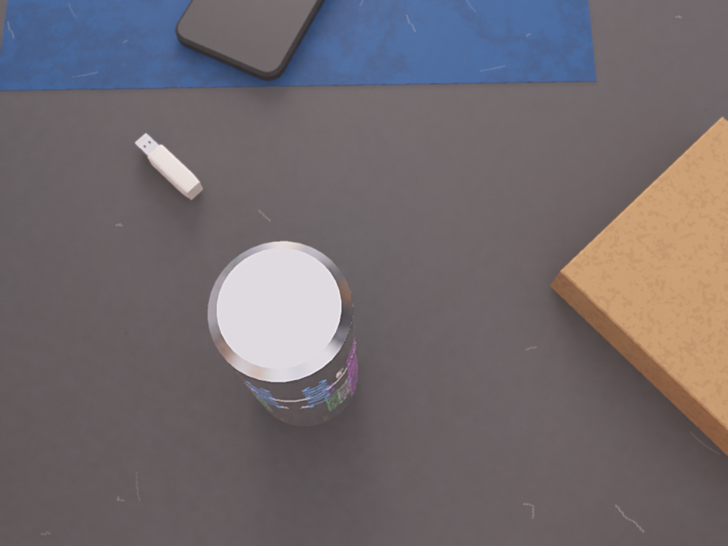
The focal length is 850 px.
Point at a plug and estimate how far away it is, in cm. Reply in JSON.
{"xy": [170, 167], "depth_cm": 45.8}
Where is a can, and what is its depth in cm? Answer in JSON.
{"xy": [287, 331], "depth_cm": 30.5}
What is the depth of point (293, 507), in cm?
41.7
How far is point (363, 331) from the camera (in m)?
0.44
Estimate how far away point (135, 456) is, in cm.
42.5
